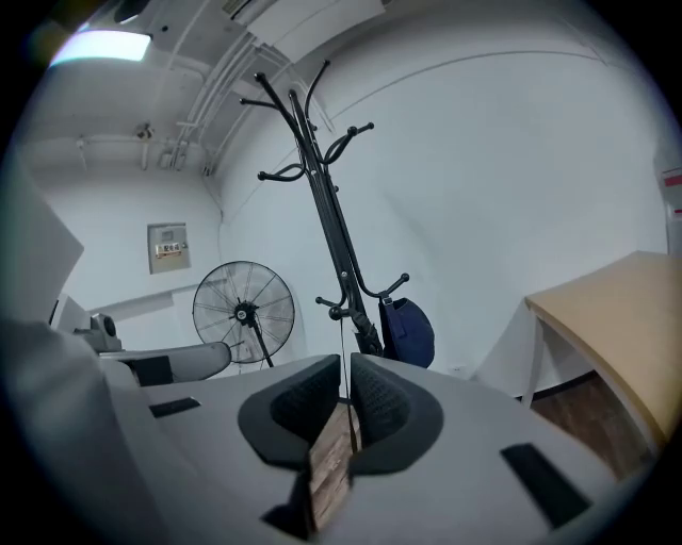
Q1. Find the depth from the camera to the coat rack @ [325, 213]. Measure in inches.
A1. 14.8 inches.

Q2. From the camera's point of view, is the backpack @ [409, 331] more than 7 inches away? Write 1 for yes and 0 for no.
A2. 1

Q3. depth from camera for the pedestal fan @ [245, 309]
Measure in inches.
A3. 47.0 inches.

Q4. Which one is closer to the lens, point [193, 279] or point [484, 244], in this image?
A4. Point [484, 244].

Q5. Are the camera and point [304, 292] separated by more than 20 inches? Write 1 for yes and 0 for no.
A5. 1

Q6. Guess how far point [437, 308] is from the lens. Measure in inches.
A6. 31.7 inches.

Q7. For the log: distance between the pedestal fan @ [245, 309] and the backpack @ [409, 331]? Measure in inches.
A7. 50.7 inches.

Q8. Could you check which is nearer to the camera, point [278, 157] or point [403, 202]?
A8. Point [403, 202].

